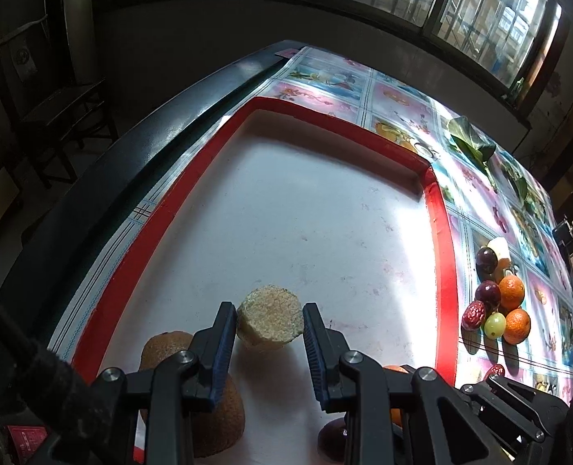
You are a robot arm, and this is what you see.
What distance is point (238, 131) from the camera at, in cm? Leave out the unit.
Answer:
22.2
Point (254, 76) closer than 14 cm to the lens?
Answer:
No
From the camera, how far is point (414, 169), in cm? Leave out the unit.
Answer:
23.8
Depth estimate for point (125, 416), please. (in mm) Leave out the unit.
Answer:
48
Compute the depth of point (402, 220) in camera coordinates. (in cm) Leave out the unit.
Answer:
21.0
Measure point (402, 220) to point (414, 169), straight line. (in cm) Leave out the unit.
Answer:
7.1
